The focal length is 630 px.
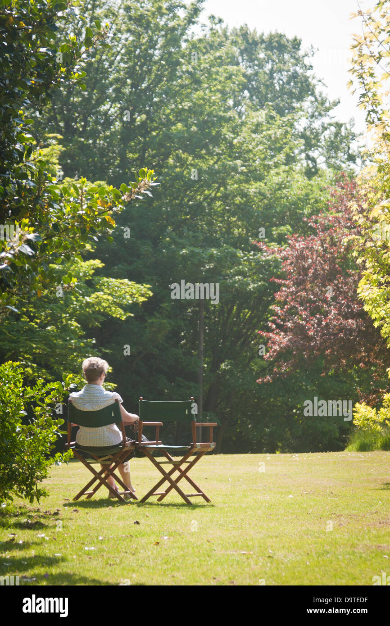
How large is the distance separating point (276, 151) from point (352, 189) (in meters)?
13.1

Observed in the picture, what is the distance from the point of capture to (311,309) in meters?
18.5

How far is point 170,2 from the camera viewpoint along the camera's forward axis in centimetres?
2748

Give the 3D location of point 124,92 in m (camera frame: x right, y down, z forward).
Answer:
(-3.01, -9.39, 26.78)

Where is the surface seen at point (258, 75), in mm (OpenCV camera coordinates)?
(4215, -15794, 41781)

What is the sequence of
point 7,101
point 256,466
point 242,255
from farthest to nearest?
point 242,255
point 256,466
point 7,101

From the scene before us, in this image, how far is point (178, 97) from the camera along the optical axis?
1091 inches

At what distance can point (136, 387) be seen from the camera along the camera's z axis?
24.9 m

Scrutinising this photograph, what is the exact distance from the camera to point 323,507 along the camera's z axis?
684 cm

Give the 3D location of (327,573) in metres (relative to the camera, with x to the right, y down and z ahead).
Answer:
(0.86, 1.70, 4.07)

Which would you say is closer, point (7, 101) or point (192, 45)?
point (7, 101)

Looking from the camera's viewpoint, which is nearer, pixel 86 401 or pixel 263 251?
pixel 86 401

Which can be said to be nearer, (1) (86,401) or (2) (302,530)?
(2) (302,530)

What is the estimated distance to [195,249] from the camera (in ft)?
79.0

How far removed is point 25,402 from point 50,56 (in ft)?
11.1

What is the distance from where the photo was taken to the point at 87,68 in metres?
25.7

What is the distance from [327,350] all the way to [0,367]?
11.6m

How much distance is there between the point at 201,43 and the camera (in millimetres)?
29484

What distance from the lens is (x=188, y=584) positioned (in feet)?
12.7

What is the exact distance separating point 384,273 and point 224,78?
71.9ft

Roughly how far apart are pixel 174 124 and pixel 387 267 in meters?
19.6

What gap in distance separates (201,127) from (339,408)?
13.3 metres

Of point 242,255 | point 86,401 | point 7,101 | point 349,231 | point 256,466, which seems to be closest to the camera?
point 7,101
